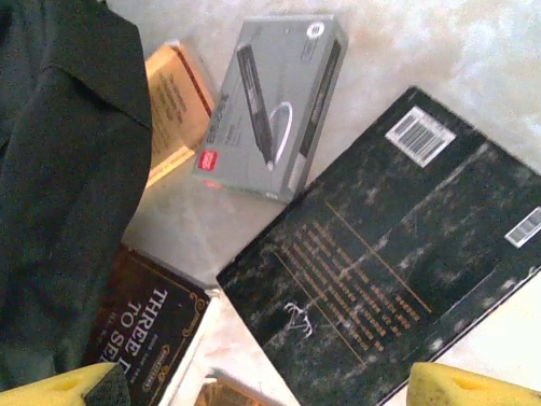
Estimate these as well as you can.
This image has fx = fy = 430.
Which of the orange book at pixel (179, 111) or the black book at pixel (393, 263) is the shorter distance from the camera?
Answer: The black book
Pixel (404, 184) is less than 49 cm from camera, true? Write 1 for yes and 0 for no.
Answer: 1
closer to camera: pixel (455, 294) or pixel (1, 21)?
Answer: Pixel (455, 294)
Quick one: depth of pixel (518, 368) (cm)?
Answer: 24 cm
